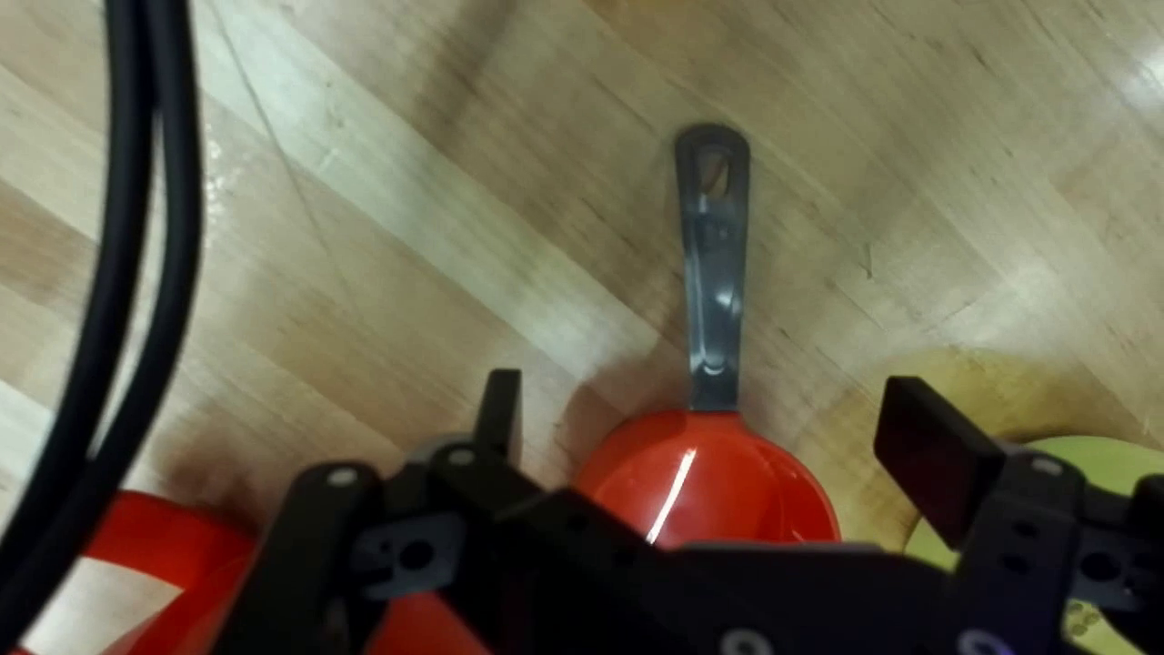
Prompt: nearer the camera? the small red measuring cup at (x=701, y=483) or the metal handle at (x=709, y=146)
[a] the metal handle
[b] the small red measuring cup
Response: a

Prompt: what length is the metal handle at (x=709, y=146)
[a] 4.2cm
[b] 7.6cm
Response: b

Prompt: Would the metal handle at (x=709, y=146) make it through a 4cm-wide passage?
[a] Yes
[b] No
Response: a

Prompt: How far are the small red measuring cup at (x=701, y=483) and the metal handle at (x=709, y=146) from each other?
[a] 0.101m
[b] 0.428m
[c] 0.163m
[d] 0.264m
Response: a

